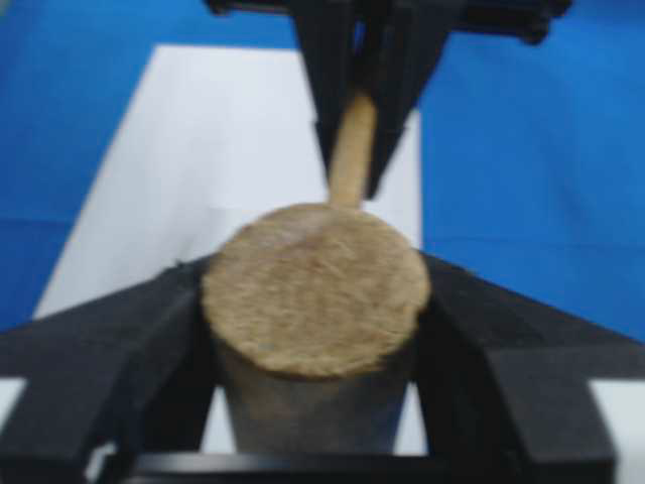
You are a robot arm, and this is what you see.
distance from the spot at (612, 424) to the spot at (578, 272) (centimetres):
33.5
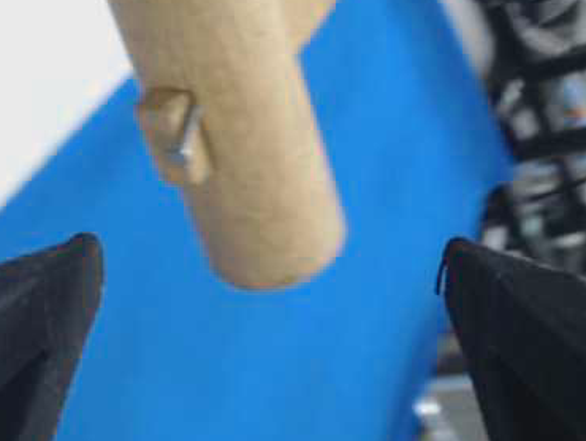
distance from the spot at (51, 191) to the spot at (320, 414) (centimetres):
21.6
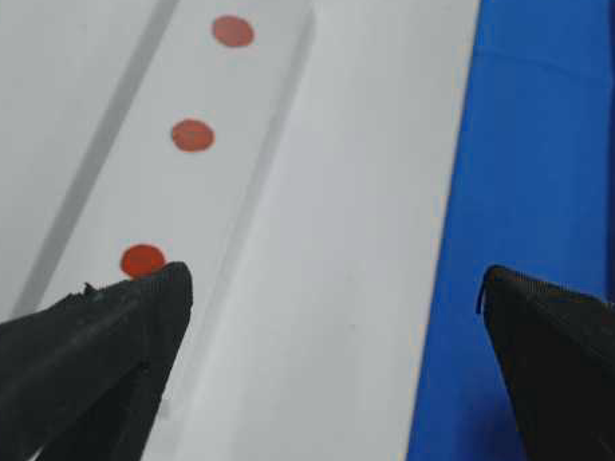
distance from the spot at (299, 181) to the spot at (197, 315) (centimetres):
8.5
